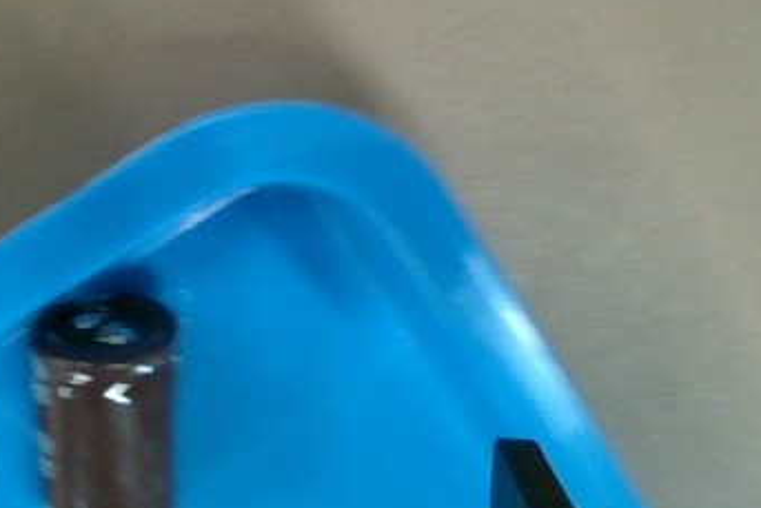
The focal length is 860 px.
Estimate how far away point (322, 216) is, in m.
0.18
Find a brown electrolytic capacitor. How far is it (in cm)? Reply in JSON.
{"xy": [105, 360], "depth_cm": 16.6}
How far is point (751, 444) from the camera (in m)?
0.21
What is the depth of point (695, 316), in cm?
19.9
